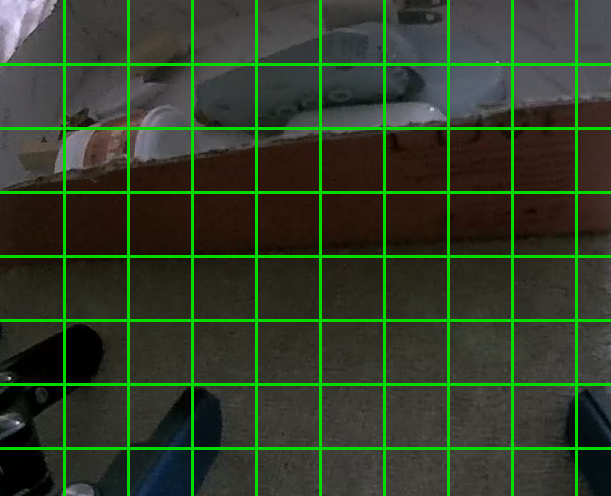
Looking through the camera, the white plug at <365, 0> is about 0.158 m away.
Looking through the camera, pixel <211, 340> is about 0.144 m away.
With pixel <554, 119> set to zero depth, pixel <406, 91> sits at 0.052 m.
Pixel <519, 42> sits 0.178 m from the camera.
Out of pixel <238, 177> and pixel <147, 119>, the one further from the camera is pixel <147, 119>.
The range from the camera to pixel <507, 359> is 0.114 m.
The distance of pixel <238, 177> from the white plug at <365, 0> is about 0.087 m.
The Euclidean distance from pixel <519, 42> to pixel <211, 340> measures 0.168 m.
